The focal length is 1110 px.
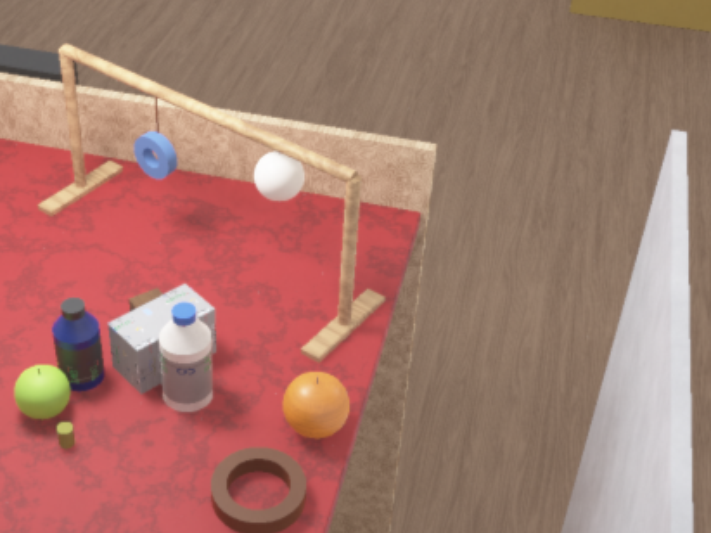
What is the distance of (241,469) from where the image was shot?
1340 millimetres

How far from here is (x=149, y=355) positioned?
141.0 cm

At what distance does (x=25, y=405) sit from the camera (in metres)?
1.360

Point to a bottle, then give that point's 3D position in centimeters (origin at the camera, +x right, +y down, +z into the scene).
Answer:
(78, 346), at (-34.9, 10.2, 138.6)

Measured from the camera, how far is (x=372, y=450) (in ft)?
7.072

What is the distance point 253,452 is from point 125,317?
252 millimetres

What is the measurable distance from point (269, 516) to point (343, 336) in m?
0.331

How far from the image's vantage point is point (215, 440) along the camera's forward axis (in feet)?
4.552

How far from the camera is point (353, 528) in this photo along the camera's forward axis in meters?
2.317

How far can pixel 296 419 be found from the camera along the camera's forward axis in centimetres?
136.1

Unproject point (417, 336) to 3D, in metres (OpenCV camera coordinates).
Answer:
(0.162, 0.184, 2.936)

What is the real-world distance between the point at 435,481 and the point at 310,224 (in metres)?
1.029

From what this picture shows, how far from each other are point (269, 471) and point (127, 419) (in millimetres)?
200

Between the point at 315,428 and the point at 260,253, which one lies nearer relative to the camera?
the point at 315,428

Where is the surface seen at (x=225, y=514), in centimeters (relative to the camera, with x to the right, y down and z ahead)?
(-14.9, 28.5, 127.7)

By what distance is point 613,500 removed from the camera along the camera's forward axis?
4.986 ft
